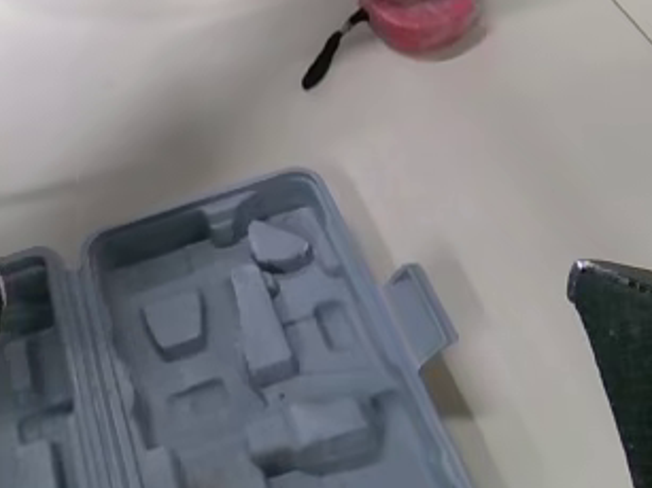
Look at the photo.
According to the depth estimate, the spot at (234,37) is 492 millimetres from the camera.
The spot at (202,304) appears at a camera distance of 374 millimetres.
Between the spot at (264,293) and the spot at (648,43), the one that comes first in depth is the spot at (264,293).
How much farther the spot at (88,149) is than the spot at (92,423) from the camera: 116 millimetres.
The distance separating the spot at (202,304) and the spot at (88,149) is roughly 131 millimetres.
